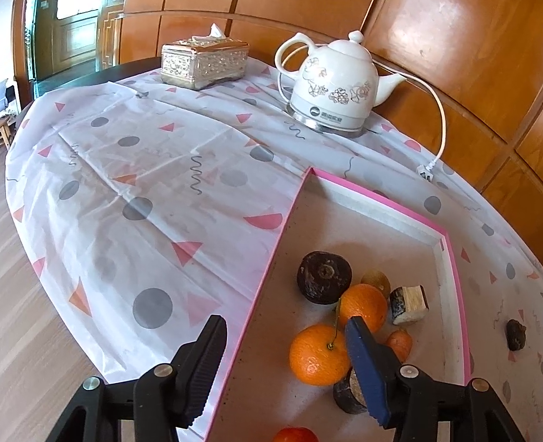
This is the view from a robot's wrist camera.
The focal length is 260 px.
In the real scene, the point at [275, 398] and the point at [160, 218] are separated by 17.5 cm, point to point.
The z-distance from the camera to the point at [299, 242] is 23.0 cm.
From the look of it, the point at [275, 398] is 13.4 cm from the camera.
The distance of the point at [478, 245] from the point at [405, 328] is about 27.2 cm.
The point at [488, 374] and the point at [181, 136] sit about 48.6 cm from each other.
The estimated depth of the point at [181, 136] from the camera is 32.4 cm.
